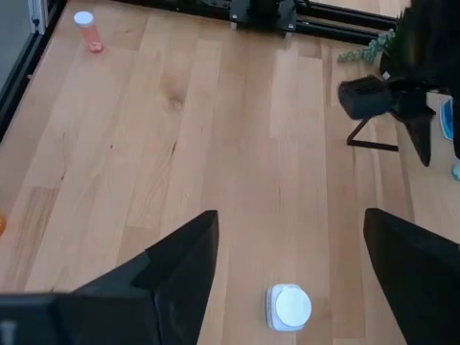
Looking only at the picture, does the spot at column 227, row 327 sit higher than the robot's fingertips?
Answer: no
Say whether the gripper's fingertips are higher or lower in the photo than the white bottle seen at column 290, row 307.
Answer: higher
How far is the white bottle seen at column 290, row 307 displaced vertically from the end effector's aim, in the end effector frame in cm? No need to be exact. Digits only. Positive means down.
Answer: 19
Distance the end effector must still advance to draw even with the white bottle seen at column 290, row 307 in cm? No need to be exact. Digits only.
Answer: 16
